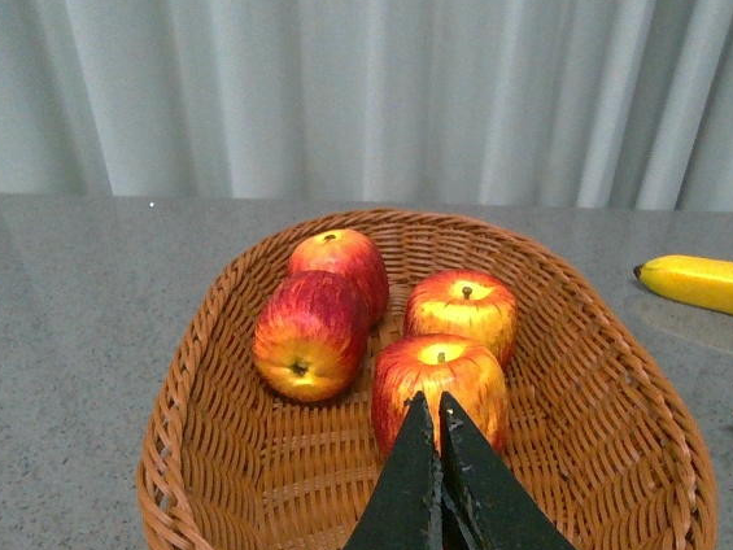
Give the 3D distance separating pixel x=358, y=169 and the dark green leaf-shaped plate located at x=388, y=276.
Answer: not visible
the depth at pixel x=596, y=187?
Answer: 61.7 cm
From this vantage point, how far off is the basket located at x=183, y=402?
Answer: 23.3 cm
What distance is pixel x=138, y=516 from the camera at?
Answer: 25.4 cm
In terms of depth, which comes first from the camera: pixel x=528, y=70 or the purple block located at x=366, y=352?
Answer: not found
